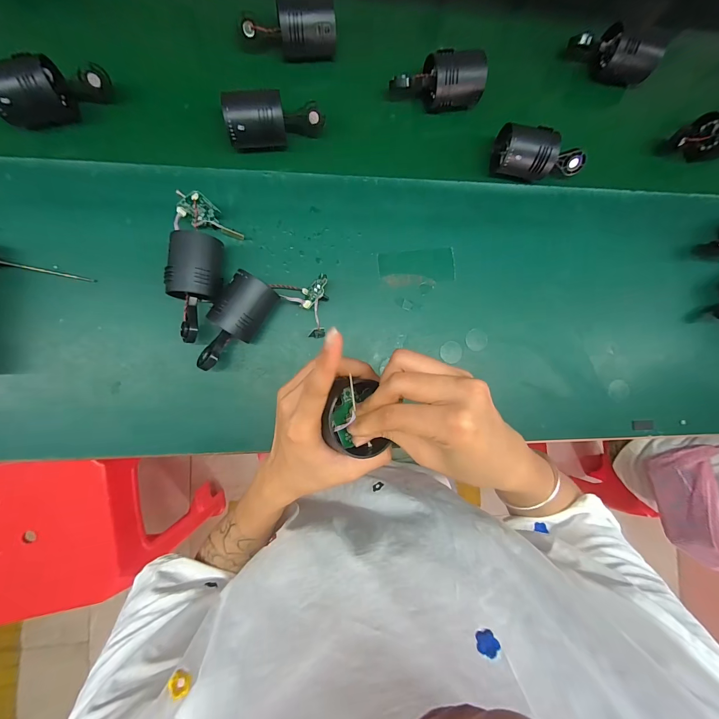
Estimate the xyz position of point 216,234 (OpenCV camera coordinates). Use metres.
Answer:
(-0.172, -0.151, 0.398)

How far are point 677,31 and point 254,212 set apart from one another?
3.537 feet

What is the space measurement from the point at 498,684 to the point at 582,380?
387mm

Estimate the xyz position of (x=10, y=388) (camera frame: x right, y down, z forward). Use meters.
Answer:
(-0.398, 0.033, 0.377)

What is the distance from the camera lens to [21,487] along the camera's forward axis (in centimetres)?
60.5

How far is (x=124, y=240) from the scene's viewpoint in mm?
396

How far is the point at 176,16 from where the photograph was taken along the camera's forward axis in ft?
1.922

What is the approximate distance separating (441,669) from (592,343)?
431 mm

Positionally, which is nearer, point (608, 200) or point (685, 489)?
point (608, 200)

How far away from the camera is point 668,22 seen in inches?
29.23

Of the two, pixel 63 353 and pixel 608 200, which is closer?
pixel 63 353

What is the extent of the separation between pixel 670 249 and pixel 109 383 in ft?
2.474

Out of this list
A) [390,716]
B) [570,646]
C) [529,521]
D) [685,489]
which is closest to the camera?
[390,716]

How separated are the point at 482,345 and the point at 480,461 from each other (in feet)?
0.867

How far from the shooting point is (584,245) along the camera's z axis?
45.3 centimetres

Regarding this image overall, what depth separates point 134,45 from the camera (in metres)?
0.583

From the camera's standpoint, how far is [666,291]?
46.7cm

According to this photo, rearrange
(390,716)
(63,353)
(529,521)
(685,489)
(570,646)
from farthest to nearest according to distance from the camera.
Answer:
(685,489)
(63,353)
(529,521)
(570,646)
(390,716)

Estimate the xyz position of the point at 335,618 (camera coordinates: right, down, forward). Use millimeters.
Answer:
(-16, 168, 214)

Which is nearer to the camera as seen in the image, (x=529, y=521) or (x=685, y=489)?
(x=529, y=521)

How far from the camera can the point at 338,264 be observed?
1.391 feet

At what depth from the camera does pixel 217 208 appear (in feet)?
1.271

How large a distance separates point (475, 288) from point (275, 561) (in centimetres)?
37.8
